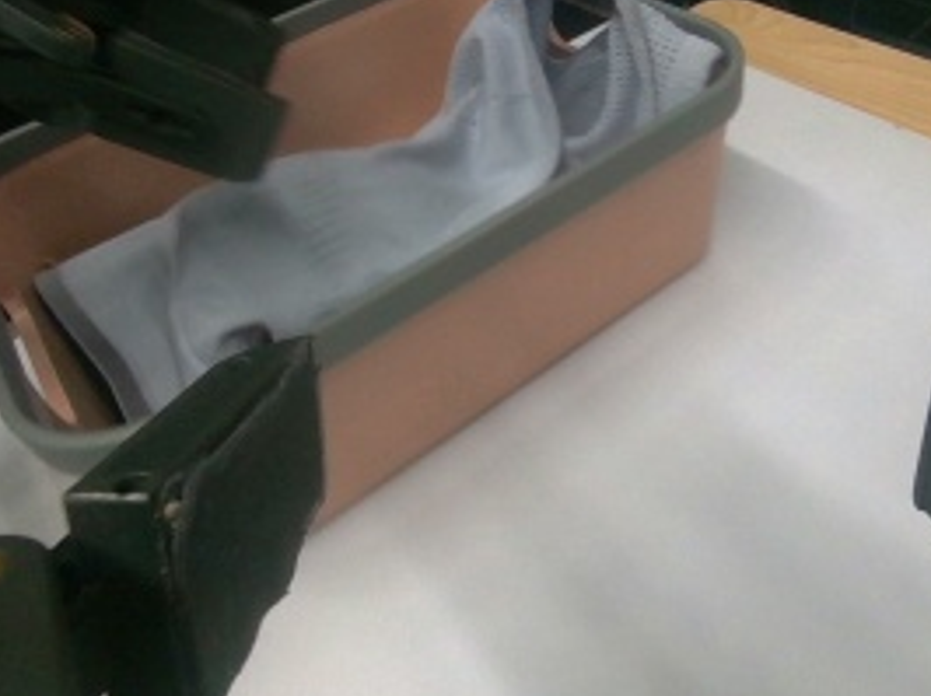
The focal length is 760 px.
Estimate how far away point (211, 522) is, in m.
0.067
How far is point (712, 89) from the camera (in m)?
0.259
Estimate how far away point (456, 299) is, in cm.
23.4
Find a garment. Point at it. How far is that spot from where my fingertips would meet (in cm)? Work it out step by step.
Where the fingertips would meet: pixel (605, 386), depth ≈ 11.2 cm
Garment: pixel (218, 281), depth ≈ 26.4 cm
Forward = object depth - fingertip depth = 26.4 - 11.2 = 15.2 cm
Right of the fingertips ≈ -12.2 cm
Down from the fingertips ≈ -2.8 cm
Total distance = √(forward² + right² + down²) = √(15.2² + (-12.2)² + (-2.8)²) = 19.7 cm
